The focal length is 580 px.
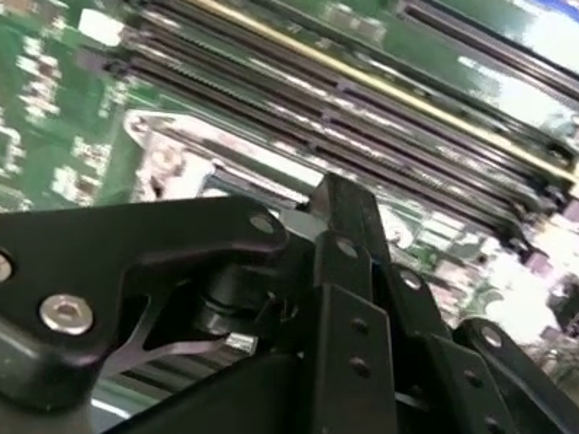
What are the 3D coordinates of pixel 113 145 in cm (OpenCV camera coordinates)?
(-5.9, -2.4, 19.6)

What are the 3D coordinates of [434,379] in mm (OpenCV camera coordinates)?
(24, 27, 94)

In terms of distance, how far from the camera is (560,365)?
22.2 centimetres

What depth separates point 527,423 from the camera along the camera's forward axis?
0.105 metres

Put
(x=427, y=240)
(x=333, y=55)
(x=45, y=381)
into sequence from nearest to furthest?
(x=45, y=381) < (x=333, y=55) < (x=427, y=240)

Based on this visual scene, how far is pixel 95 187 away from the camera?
0.203 metres

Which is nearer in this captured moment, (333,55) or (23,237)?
(23,237)

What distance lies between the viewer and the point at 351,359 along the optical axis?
0.276ft

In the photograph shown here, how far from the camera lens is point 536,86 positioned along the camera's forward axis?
16.9 centimetres

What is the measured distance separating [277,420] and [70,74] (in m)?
0.148

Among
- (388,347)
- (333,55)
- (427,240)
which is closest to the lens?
(388,347)

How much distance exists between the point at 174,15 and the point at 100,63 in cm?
2.6

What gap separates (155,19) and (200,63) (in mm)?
18

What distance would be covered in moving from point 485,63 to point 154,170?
0.360 feet

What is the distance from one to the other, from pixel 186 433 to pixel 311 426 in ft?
0.050

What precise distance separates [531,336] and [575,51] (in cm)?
10.6

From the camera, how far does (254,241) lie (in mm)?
109

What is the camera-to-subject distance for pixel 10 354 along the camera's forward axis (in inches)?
2.69

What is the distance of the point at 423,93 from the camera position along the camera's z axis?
179mm

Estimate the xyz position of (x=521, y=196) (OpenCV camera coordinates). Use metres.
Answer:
(0.076, -0.007, 0.188)

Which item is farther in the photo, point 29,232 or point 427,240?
point 427,240

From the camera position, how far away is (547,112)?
179mm
